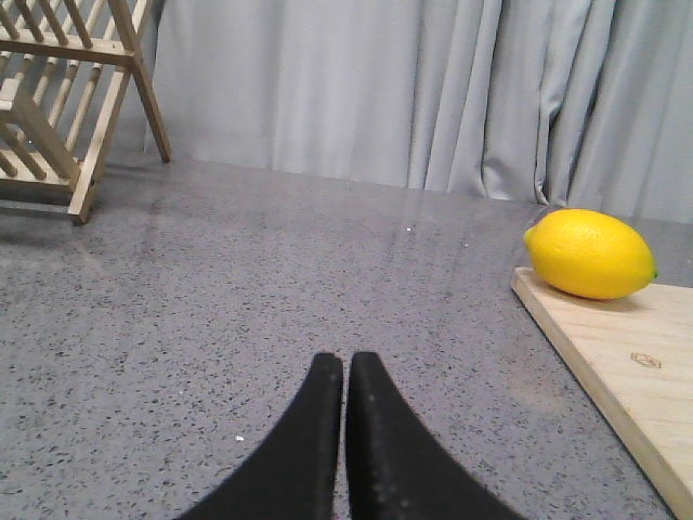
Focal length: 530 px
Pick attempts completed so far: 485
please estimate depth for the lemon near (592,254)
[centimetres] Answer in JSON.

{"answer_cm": 37.4}

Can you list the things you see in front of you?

I see a slatted wooden rack, a lemon on a wooden board, a speckled grey countertop, pale grey curtains, and my dark gripper fingers.

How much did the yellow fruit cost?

I can't tell its price from a photo.

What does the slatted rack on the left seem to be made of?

It seems to be made of wood.

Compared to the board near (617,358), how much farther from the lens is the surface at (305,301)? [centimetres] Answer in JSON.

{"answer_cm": 5.6}

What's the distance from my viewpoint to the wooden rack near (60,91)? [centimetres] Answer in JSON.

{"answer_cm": 52.2}

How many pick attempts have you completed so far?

485 pick attempts

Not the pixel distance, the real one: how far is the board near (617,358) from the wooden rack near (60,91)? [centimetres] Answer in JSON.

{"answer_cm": 52.7}

